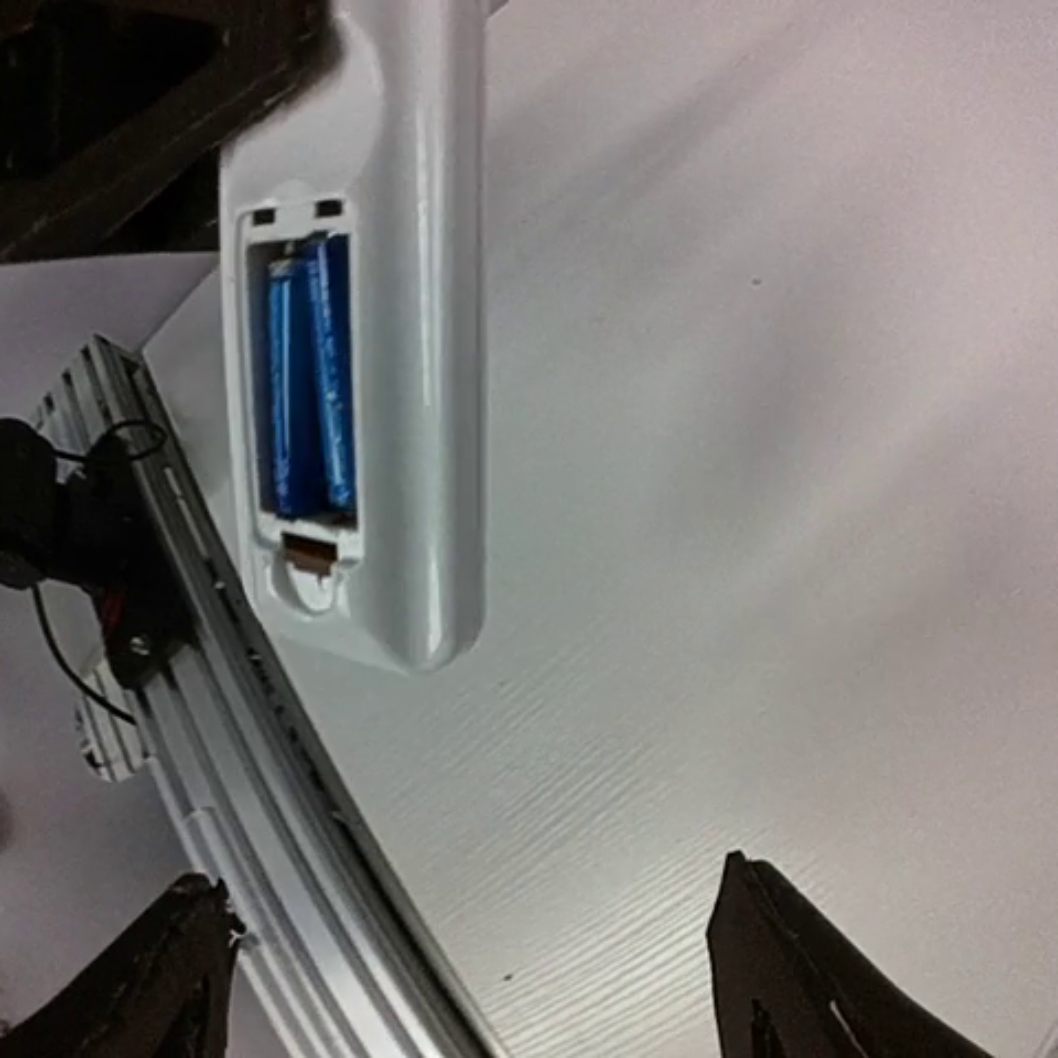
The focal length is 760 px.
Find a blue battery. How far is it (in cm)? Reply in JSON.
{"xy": [327, 254], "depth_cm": 10.8}
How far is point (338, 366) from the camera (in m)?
0.114
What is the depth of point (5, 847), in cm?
49.9
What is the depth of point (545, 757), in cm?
34.0
